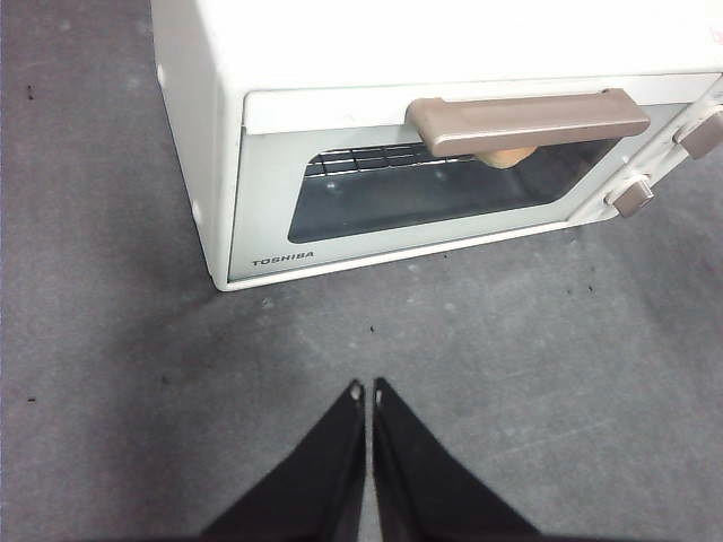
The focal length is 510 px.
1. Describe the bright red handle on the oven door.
The handle is brownish, not bright red.
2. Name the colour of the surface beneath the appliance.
The surface beneath the appliance is dark grey.
3. what is distance between the surface at (233, 139) and the surface at (610, 321)
I need it in inches.
I'd say 14.7 inches.
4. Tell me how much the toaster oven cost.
I can't tell what the toaster oven cost from a photo.
